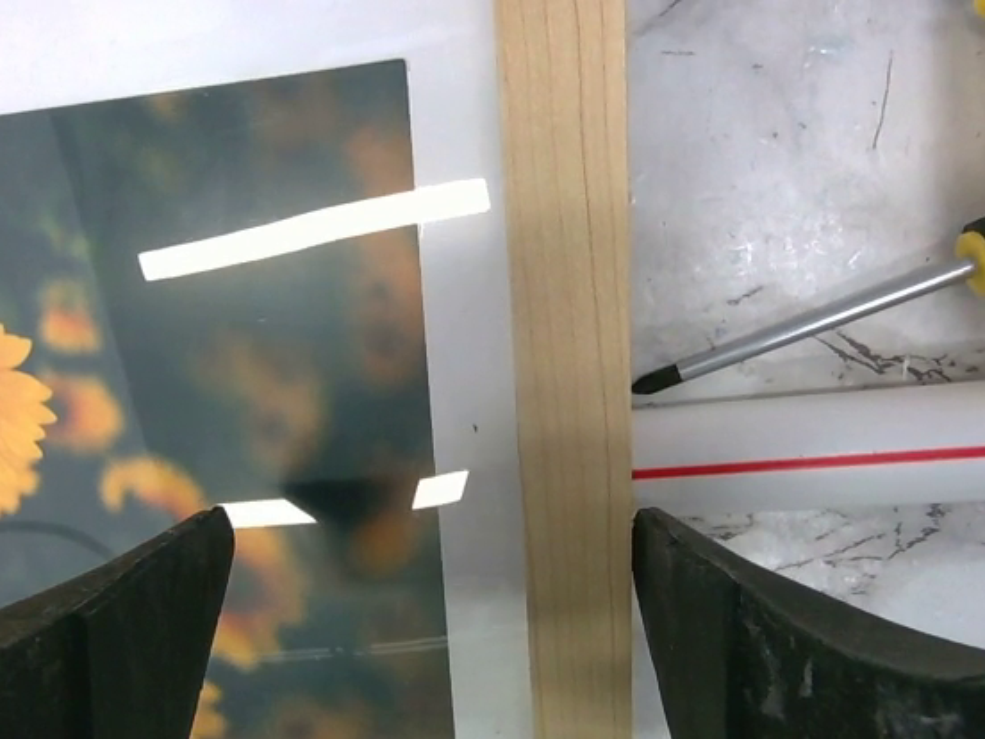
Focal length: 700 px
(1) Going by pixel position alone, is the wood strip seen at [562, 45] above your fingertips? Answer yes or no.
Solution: yes
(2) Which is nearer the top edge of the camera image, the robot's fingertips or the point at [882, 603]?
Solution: the robot's fingertips
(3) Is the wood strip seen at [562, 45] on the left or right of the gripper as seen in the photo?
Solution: right
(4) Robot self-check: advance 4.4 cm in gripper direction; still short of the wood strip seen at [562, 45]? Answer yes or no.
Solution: yes
